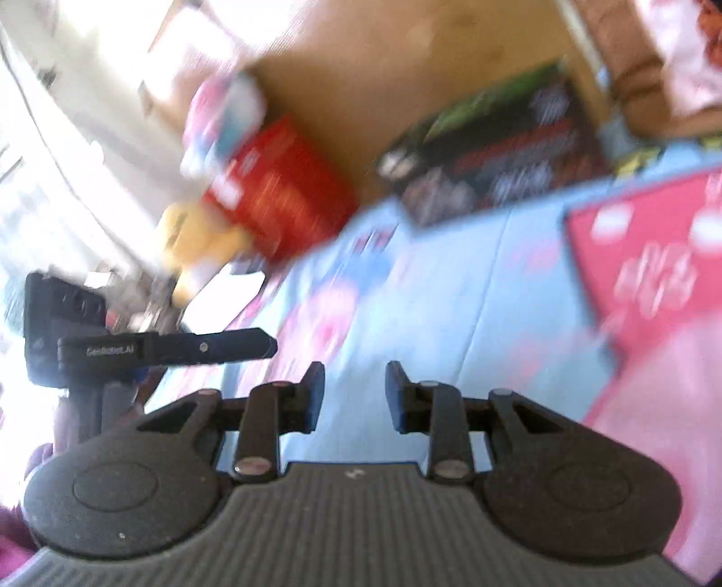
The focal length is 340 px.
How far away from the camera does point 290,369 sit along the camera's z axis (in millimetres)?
291

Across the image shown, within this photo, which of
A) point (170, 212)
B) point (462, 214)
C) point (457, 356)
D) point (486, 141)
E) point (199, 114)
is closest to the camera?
point (457, 356)

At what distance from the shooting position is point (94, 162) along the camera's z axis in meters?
0.668

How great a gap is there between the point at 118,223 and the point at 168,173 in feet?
1.005

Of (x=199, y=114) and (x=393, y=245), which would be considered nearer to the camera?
(x=393, y=245)

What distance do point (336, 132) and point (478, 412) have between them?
494 mm

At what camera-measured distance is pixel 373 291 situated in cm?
29.4

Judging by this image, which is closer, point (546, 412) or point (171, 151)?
point (546, 412)

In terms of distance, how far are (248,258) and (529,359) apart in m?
0.516

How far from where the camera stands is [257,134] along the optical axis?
1.452ft

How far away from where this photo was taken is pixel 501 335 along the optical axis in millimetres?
165

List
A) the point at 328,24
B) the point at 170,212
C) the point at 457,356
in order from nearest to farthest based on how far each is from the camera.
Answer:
the point at 457,356, the point at 328,24, the point at 170,212

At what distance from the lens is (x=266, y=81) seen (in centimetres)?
45.7

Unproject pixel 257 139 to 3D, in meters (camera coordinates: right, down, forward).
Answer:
(-0.141, -0.219, 0.439)

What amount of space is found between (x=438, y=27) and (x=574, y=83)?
0.211 meters

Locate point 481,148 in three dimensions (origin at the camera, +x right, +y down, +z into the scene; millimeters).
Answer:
(99, -111, 232)

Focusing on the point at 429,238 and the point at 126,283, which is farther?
the point at 126,283

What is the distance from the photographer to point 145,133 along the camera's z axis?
70.2 cm

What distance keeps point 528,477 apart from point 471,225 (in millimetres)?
245

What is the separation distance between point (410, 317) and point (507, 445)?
0.171m

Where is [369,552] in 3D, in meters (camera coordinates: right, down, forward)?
(0.002, 0.037, 0.037)

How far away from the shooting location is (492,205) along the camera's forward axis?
26.2cm

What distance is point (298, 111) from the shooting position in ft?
1.587
